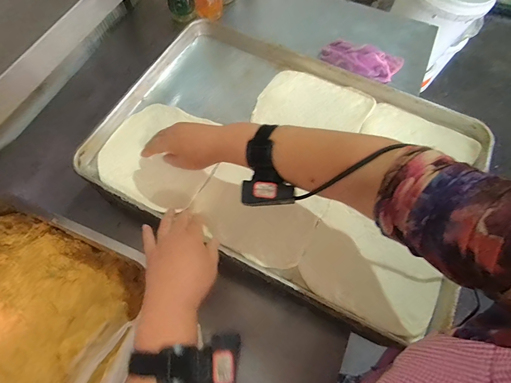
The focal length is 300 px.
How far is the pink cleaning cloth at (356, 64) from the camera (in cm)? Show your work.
Opposite edges: (325, 45), (397, 72)
True size ≈ 18.5 cm
Apparent size = sqrt((397 - 325)^2 + (72 - 45)^2) = 77 px
Depth = focal length * true size / apparent size = 300 * 18.5 / 77 = 72.1 cm
